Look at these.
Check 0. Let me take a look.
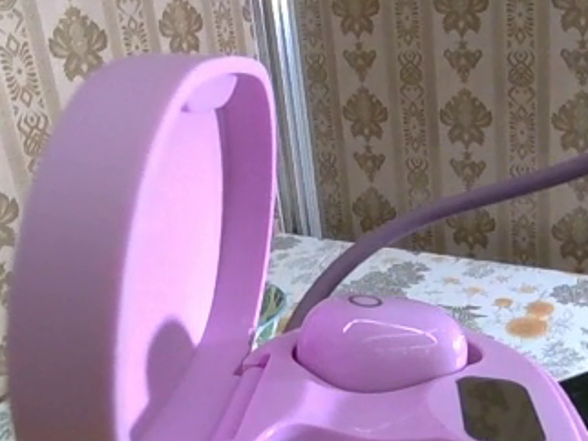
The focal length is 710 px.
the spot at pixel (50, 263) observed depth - 2.1 inches
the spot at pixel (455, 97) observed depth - 32.9 inches
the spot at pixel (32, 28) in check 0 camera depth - 27.3 inches
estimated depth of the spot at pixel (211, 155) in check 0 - 3.5 inches
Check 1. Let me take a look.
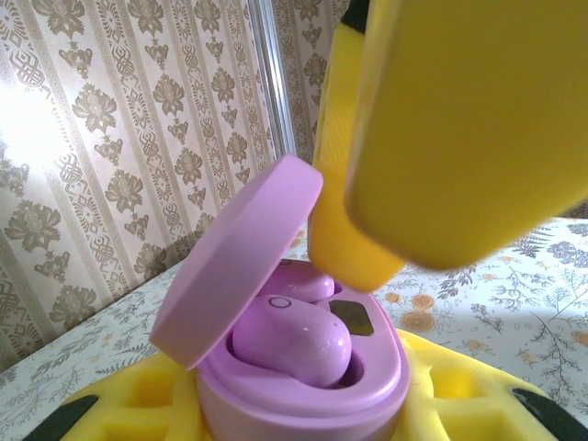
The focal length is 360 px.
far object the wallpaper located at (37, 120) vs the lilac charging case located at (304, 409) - the wallpaper
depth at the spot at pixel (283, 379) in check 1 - 2.1 inches
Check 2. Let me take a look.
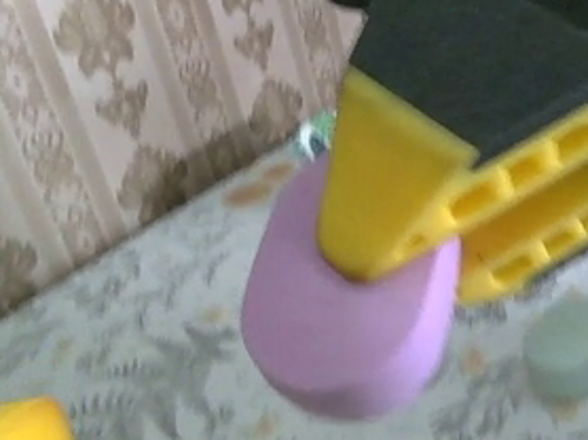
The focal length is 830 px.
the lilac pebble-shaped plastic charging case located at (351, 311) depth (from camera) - 6.4 inches
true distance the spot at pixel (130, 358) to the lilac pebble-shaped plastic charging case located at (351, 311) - 15.9 inches
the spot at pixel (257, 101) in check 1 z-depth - 33.3 inches
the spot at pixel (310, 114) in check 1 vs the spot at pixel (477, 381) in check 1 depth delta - 31.0 inches
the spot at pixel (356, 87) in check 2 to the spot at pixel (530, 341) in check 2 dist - 11.6 inches
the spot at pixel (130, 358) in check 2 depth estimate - 21.5 inches
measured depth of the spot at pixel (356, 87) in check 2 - 6.2 inches
